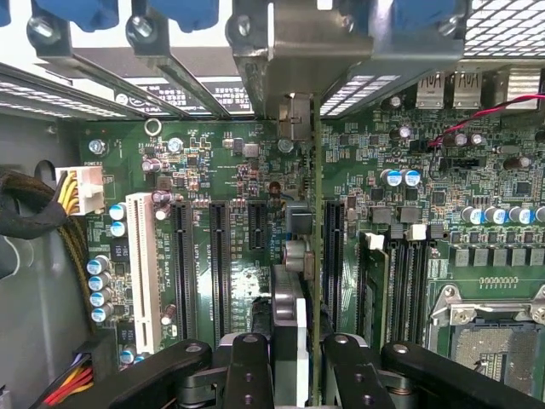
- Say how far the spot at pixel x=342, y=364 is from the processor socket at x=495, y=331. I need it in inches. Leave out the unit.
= 5.9
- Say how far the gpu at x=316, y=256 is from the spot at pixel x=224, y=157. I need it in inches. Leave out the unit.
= 3.3
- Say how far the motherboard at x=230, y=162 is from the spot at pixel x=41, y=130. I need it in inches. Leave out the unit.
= 3.6
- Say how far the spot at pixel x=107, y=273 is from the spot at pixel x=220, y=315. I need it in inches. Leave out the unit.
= 2.6
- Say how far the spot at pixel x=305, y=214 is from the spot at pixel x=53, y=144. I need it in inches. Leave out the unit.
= 5.2
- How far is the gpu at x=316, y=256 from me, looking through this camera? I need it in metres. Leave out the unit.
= 0.120
